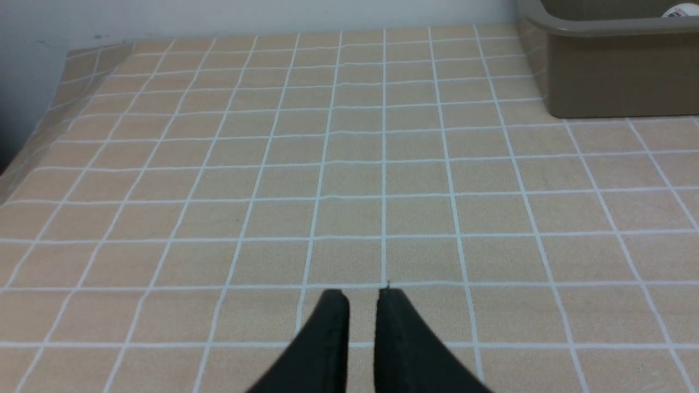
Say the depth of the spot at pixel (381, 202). 343 mm
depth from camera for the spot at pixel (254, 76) 490 mm
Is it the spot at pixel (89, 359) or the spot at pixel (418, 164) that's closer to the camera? The spot at pixel (89, 359)
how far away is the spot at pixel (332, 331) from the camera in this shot 92 mm
